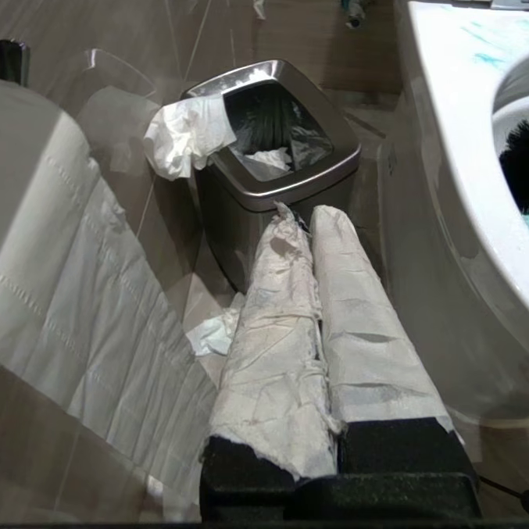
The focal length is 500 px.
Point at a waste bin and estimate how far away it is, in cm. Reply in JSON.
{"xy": [242, 190], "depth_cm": 58.8}
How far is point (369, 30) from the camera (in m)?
0.968
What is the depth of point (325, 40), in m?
1.008
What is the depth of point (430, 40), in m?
0.531
